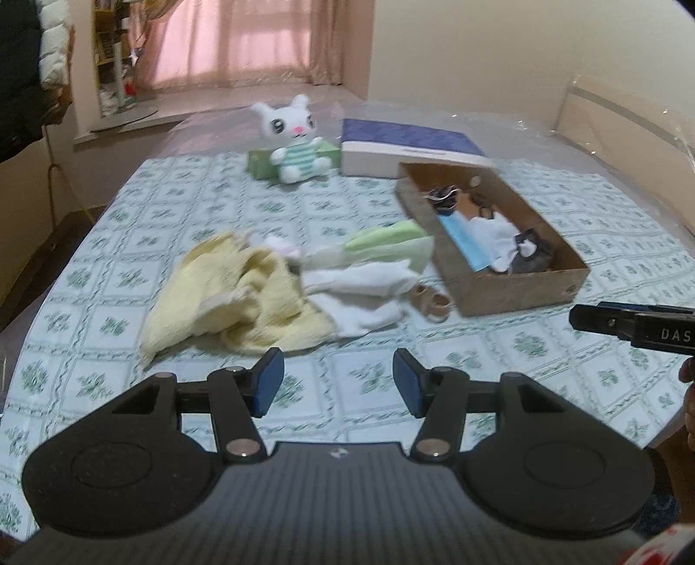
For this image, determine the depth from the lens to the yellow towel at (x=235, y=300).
285 mm

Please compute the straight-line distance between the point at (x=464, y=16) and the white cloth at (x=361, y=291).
1566 mm

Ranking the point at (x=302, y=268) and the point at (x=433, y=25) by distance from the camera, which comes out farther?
the point at (x=433, y=25)

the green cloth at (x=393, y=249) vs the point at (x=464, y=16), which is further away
the point at (x=464, y=16)

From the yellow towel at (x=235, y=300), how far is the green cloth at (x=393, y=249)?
177 mm

